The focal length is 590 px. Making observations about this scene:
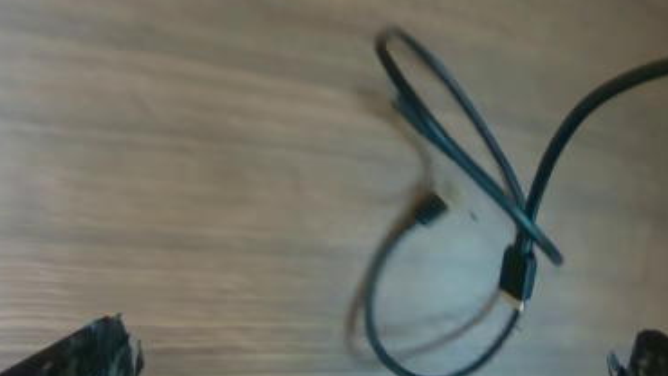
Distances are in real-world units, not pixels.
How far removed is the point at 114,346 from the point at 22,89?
238 mm

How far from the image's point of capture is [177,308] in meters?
0.323

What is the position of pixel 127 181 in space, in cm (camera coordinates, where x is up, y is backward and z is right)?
(0.4, -31.1, -10.5)

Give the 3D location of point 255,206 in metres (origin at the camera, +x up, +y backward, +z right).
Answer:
(-0.010, -0.337, -0.043)

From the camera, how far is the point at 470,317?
0.398m

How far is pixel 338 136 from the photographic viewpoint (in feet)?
1.164

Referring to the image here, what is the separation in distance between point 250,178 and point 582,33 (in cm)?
28.1

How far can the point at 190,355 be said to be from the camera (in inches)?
12.87

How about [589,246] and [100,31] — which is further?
[589,246]

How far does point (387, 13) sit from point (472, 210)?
14.3 cm

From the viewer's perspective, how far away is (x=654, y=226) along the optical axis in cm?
46.8

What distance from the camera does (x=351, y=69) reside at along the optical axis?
35.6cm

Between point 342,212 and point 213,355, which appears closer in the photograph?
point 213,355

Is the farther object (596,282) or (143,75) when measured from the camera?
(596,282)

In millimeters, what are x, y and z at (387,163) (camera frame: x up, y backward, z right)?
(16, -368, 34)

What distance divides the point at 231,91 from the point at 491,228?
199mm

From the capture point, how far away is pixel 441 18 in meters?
0.380

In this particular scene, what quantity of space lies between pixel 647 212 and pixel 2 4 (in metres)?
0.465

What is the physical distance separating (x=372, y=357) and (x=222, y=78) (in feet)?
0.624

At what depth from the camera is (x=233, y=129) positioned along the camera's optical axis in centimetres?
33.1

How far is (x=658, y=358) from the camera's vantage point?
84 mm

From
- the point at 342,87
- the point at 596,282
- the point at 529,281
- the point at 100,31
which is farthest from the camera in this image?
the point at 596,282

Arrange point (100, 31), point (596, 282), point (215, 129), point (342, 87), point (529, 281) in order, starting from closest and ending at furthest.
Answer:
point (100, 31), point (215, 129), point (342, 87), point (529, 281), point (596, 282)
